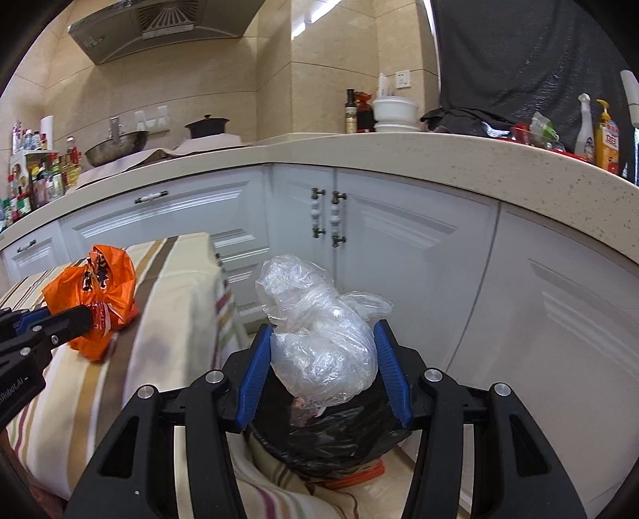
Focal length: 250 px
1. The spot at pixel (x=190, y=282) from the spot at pixel (x=410, y=95), distance (centimeters)?
102.9
2. The spot at pixel (x=386, y=315) — depth (centimeters)?
11.9
3. For this image, determine the depth of the spot at pixel (x=190, y=282). Use centimeters.
28.8
